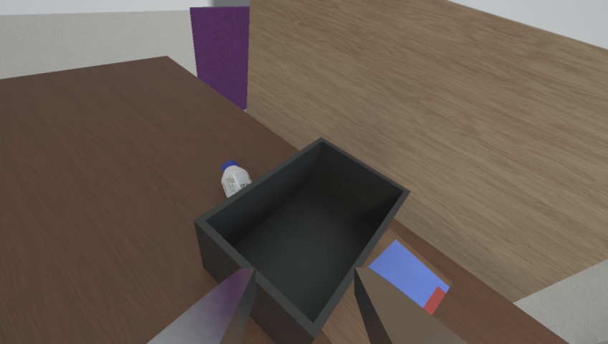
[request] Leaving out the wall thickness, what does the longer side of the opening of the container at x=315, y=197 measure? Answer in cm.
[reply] 22.4 centimeters.
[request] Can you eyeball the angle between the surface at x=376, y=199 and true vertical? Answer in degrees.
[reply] 0°.
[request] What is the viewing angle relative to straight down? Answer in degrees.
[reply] 47°.
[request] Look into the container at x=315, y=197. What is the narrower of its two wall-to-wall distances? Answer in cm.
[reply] 14.8 centimeters.
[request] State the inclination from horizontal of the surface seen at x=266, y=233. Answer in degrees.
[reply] 0°.
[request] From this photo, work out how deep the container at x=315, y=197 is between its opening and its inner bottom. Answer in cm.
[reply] 10.3 centimeters.
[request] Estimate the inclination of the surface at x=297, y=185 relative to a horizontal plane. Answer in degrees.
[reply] 90°.
